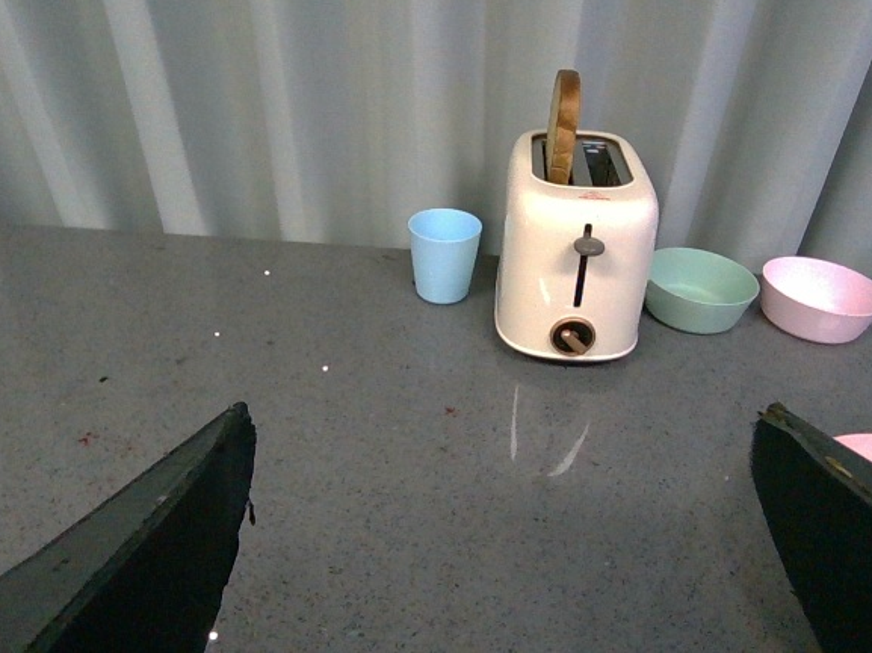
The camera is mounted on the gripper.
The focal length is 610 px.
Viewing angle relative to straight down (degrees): 56
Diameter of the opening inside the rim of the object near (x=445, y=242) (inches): 3
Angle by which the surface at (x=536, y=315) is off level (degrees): 90
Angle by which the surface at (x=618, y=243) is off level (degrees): 82
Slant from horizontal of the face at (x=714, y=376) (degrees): 0
